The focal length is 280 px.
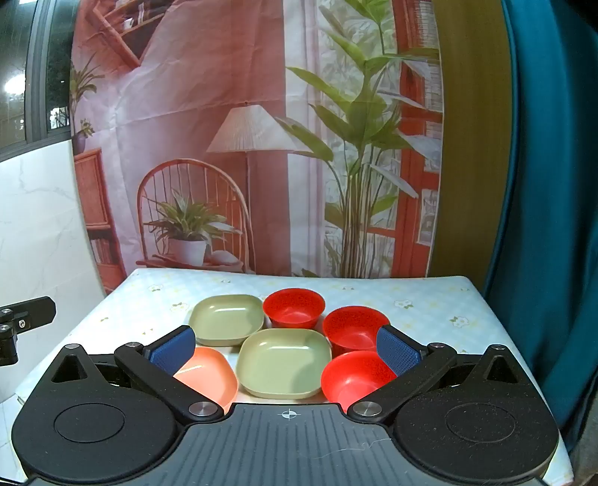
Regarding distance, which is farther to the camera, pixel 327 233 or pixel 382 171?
pixel 327 233

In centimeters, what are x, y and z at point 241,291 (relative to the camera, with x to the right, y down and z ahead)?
(-11.0, 6.8, 67.8)

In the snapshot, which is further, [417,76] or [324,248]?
[324,248]

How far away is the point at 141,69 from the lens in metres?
0.622

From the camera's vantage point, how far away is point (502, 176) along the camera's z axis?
56.2 centimetres

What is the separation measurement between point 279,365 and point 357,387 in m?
0.132

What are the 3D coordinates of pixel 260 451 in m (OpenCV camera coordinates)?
(-0.005, 0.036, 0.045)

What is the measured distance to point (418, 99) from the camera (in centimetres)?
53.1

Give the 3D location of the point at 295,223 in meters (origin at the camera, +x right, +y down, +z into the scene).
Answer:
(0.022, -0.106, 0.749)

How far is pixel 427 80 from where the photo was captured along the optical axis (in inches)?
19.79

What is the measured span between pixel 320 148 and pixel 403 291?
1.317 ft

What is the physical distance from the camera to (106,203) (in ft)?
2.825

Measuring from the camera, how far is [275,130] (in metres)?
0.646

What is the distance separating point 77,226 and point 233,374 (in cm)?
107.3

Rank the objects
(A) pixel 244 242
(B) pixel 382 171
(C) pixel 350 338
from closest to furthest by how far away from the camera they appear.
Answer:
(C) pixel 350 338
(B) pixel 382 171
(A) pixel 244 242

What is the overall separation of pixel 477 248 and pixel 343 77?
585 millimetres

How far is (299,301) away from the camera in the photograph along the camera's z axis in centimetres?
56.6

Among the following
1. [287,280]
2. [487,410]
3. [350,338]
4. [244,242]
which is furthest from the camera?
[244,242]

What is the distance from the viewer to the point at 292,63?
1.829 ft

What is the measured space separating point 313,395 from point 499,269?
622 mm

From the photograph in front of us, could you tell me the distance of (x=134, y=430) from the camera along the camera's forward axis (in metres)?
0.045

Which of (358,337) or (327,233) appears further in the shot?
(327,233)

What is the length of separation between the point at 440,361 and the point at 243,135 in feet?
2.333
